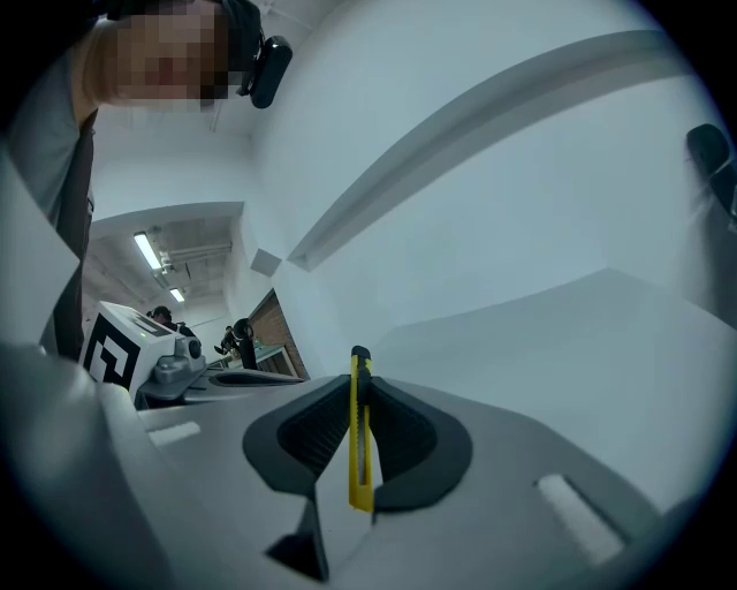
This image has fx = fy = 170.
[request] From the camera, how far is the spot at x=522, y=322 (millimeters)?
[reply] 393 mm
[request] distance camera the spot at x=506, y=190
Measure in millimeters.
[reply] 484 mm
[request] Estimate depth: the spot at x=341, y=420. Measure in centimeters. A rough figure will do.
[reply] 9 cm
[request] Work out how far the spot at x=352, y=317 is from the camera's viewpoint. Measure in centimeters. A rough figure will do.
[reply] 120 cm
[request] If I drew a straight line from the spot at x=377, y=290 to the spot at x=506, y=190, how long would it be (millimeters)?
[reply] 782 mm
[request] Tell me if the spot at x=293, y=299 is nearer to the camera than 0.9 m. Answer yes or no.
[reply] No
